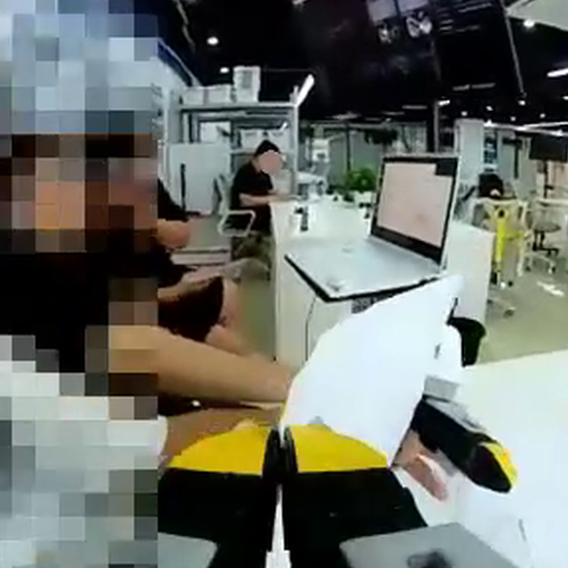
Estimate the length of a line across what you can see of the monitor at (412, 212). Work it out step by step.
True size: about 21.3 cm
Edges: (406, 247), (423, 156)
Size in pixels = sqrt((423 - 406)^2 + (247 - 156)^2) = 93 px
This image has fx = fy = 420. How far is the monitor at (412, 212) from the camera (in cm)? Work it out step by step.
Depth = focal length * true size / size in pixels = 420 * 21.3 / 93 = 96.2 cm
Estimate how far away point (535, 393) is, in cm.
57.0
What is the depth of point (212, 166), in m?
4.292
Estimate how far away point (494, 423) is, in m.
0.514
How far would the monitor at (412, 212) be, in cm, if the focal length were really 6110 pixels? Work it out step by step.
Depth = focal length * true size / size in pixels = 6110 * 21.3 / 93 = 1399.4 cm
